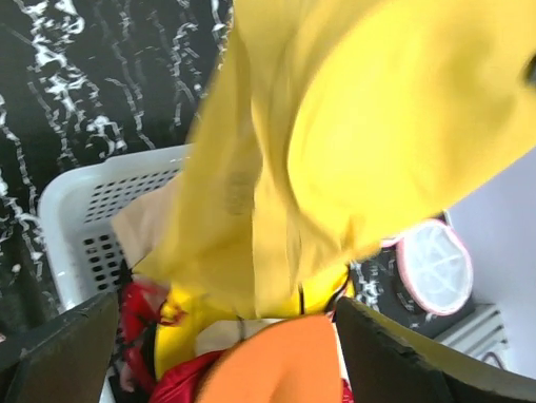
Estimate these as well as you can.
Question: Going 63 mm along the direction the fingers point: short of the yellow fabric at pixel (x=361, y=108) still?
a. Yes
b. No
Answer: a

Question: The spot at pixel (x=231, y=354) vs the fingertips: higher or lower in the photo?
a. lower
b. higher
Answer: a

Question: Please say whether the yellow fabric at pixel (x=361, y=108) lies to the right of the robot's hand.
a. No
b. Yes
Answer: b

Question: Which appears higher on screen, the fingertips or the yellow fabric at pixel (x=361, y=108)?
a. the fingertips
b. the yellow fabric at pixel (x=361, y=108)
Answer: b

